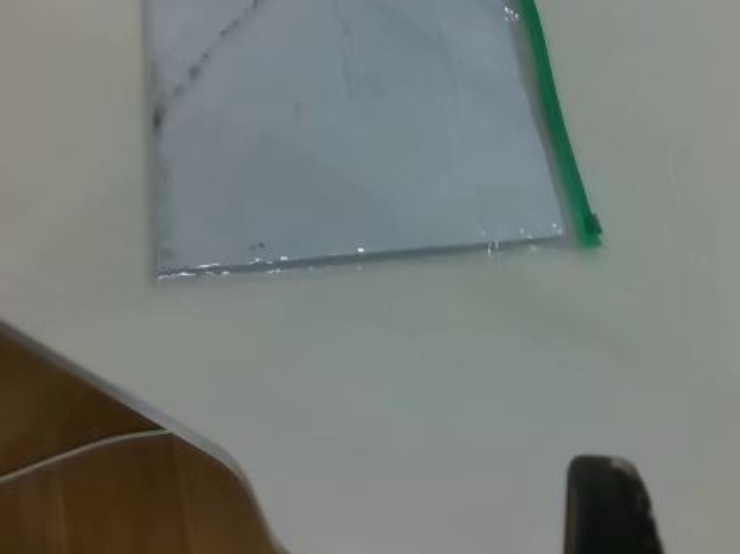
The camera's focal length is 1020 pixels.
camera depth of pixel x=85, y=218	21.1 in
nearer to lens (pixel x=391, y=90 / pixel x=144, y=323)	Pixel x=144, y=323
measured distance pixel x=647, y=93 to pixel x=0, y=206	14.5 in
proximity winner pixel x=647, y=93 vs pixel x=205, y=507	Pixel x=647, y=93
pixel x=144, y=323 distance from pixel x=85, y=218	2.8 in
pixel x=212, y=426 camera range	19.1 in
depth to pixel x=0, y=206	21.2 in
